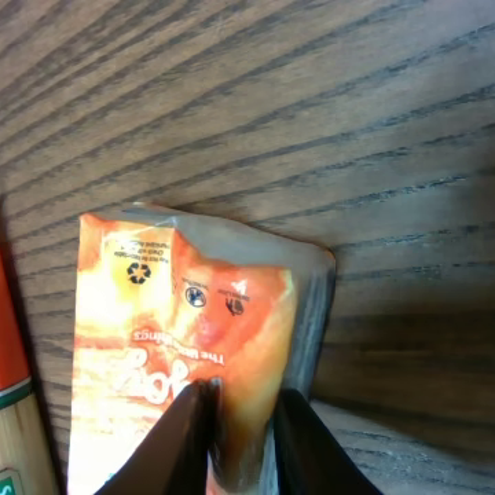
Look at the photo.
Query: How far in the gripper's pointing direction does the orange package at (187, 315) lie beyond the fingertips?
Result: About 1.2 cm.
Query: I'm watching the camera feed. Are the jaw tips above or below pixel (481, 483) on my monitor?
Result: Above.
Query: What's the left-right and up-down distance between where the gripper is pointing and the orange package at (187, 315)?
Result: Left by 1.2 cm, up by 1.6 cm.
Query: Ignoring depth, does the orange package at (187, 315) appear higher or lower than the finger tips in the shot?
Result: Higher.
